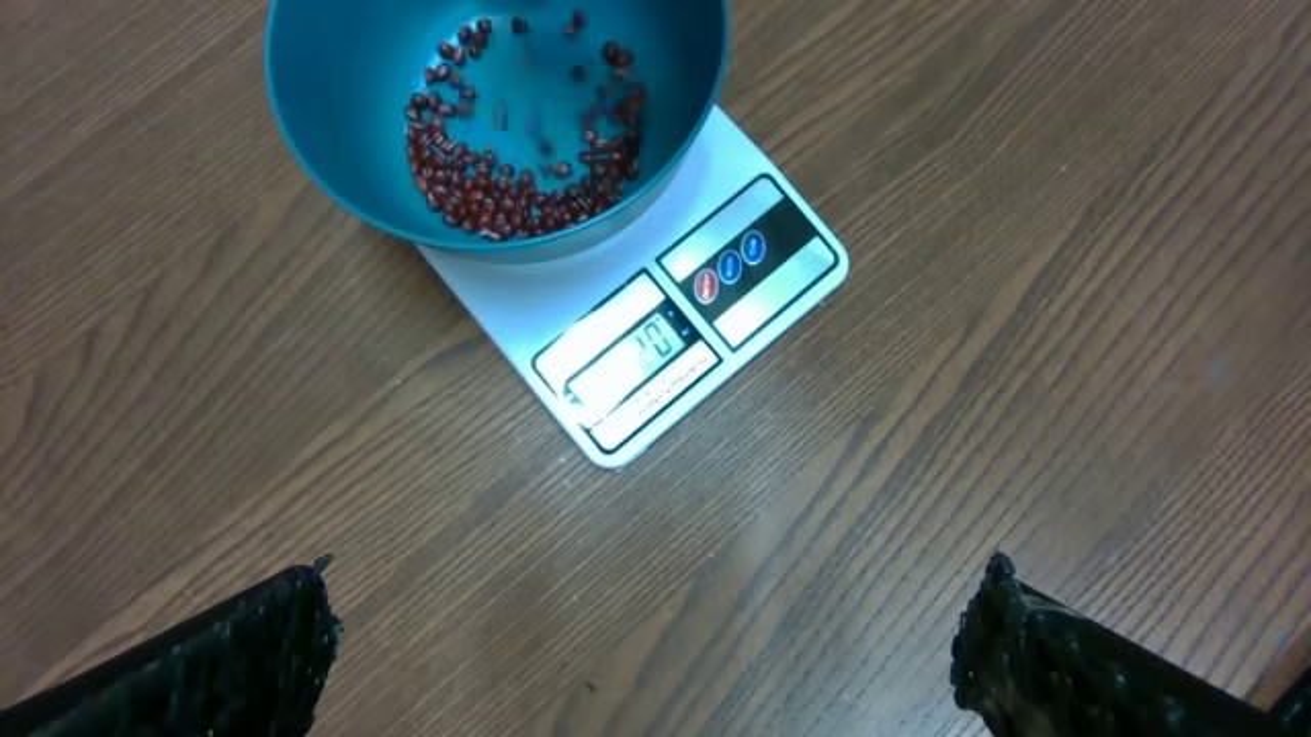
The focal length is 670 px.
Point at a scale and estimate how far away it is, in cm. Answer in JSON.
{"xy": [625, 324], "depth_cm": 30.0}
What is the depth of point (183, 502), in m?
0.306
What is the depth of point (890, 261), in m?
0.324
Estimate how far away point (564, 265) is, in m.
0.302
